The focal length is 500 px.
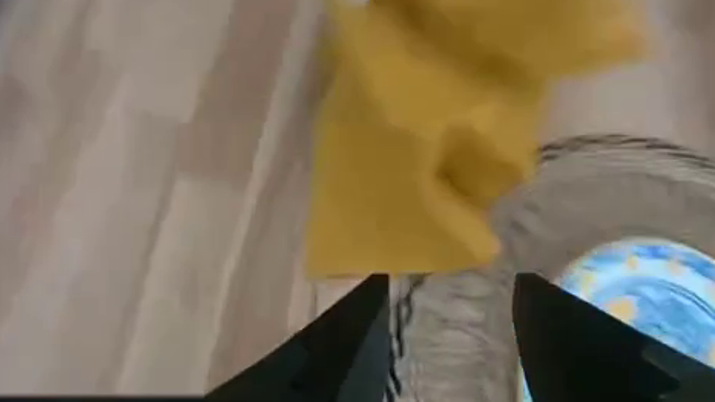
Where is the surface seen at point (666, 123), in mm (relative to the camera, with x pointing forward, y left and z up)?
(365, -240, 60)

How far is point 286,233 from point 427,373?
0.121m

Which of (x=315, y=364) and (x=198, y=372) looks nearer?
(x=315, y=364)

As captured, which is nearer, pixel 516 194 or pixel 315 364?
pixel 315 364

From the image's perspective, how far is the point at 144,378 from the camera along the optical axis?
0.284 metres

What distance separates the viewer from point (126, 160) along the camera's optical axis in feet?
1.019

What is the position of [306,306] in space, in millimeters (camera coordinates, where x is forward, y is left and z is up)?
(301, 30, -63)

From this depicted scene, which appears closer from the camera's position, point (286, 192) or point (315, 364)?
point (315, 364)

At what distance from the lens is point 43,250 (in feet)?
0.966

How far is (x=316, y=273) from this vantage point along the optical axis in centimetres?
30.6

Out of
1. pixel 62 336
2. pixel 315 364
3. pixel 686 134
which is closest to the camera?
pixel 315 364

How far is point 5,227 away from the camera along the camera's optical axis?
11.61 inches

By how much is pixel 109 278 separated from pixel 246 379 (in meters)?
0.264

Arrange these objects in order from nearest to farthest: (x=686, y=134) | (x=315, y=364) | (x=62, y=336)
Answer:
1. (x=315, y=364)
2. (x=62, y=336)
3. (x=686, y=134)

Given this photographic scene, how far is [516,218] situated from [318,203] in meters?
0.133

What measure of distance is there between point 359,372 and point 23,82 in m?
0.328

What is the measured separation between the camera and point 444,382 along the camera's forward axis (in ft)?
0.984

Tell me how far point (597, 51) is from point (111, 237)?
0.296 metres

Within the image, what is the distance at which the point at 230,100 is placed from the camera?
1.069 feet

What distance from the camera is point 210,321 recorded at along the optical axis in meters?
0.294

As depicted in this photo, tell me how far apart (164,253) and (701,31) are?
44.5cm

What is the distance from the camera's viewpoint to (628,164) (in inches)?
13.82

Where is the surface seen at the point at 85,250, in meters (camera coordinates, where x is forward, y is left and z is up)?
(0.297, 0.154, -0.028)
